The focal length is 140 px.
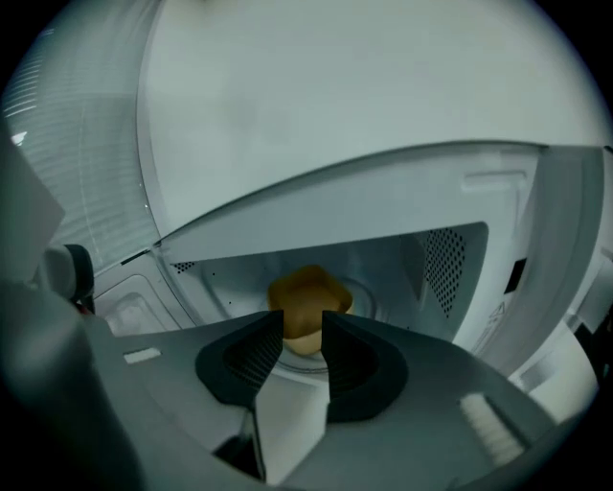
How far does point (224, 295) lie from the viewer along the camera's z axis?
235 mm

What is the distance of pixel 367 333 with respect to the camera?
0.065m

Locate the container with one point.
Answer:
[308, 292]

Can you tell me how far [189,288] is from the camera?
17.4 cm

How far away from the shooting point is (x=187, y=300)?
171 millimetres

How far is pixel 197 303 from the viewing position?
18.4 cm

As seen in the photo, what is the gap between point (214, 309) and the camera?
0.687ft

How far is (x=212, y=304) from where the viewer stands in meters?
0.207
